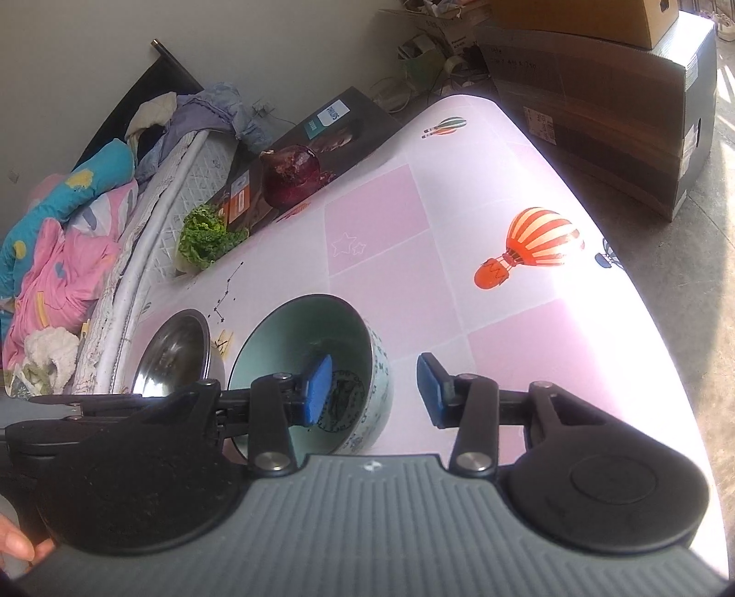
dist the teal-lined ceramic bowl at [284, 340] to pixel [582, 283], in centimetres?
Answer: Best guess: 18.4 cm.
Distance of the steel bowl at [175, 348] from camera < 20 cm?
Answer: No.
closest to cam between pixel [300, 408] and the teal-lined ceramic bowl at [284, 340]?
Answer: Pixel [300, 408], it seems.
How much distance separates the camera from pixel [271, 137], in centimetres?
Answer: Pixel [271, 137] sits about 156.0 cm away.
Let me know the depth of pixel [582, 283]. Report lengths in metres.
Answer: Looks like 0.188 m.
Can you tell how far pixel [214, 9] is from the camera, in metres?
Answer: Approximately 1.070 m.
